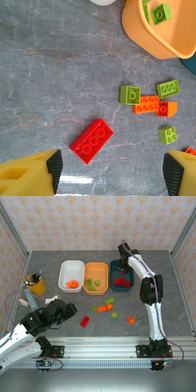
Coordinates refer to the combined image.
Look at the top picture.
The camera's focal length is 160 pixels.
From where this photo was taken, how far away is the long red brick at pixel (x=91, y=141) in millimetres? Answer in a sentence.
The distance from the camera to the long red brick at pixel (x=91, y=141) is 244 millimetres.
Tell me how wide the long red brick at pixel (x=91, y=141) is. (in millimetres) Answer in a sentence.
A gripper closing on the long red brick at pixel (x=91, y=141) needs an opening of about 36 millimetres.
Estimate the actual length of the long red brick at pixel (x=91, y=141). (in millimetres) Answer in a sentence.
The longest visible dimension of the long red brick at pixel (x=91, y=141) is 63 millimetres.
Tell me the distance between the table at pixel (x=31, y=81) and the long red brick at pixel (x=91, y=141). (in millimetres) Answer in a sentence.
In the real scene, the table at pixel (x=31, y=81) and the long red brick at pixel (x=91, y=141) are separated by 120 millimetres, point to point.
